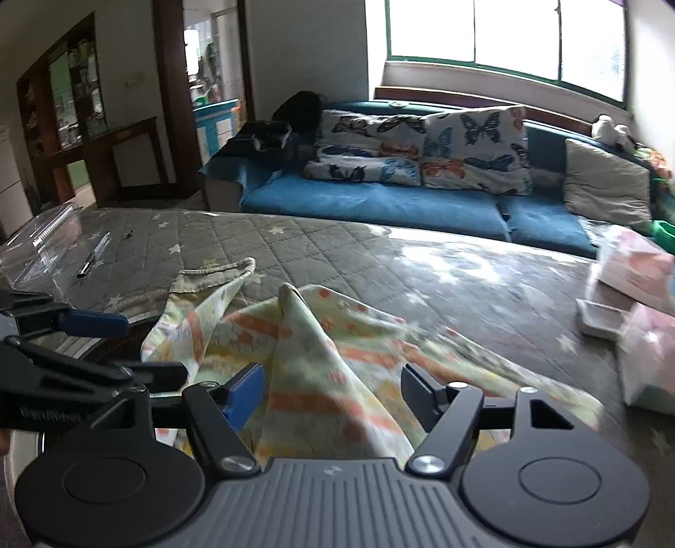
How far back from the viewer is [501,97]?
192.5cm

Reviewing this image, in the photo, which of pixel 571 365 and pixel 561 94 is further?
pixel 561 94

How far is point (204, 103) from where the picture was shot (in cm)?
331.5

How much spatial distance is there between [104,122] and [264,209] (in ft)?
7.693

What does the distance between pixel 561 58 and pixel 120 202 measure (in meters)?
4.109

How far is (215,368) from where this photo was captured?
25.0 cm

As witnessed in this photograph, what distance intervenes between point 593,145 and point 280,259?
191.8 cm

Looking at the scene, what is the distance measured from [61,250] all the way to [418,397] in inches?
24.46

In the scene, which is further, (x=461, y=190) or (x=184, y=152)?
(x=184, y=152)

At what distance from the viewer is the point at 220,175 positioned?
4.339 ft

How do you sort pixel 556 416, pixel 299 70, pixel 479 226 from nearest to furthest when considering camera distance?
pixel 556 416, pixel 479 226, pixel 299 70

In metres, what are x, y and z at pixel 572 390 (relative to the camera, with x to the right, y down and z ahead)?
(0.194, 0.093, 0.204)

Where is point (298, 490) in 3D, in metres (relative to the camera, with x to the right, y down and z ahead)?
(-0.007, 0.038, 0.048)

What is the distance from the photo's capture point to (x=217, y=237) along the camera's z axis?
1.442ft

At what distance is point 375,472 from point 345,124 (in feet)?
5.946

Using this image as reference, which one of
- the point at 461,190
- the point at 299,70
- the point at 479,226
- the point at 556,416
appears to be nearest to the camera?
the point at 556,416

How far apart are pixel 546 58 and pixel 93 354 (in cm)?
295.7

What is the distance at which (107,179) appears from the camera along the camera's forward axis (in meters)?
2.508

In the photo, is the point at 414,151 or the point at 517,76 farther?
the point at 517,76

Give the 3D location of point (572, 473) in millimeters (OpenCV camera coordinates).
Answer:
(46, 38, 42)

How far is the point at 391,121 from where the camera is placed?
157.3 centimetres

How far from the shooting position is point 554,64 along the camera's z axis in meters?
1.711

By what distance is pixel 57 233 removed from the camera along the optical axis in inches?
16.22
